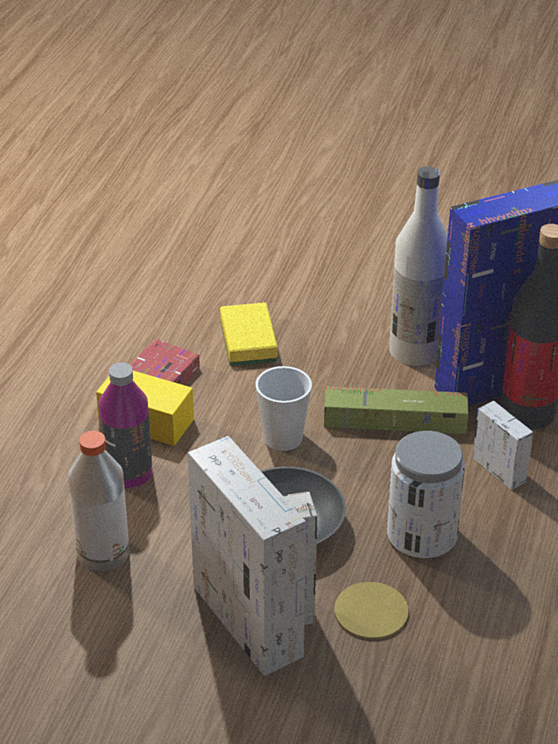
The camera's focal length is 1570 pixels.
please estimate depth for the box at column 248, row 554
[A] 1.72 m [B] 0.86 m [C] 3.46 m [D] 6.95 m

A

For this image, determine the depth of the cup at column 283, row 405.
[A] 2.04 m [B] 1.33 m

A

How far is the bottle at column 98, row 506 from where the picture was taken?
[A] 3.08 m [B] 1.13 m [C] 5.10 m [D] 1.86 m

D

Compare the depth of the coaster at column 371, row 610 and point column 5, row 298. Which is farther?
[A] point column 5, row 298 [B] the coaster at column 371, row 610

A

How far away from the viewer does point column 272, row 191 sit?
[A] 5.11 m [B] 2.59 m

B

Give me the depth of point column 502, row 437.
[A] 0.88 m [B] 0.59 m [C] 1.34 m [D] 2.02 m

D

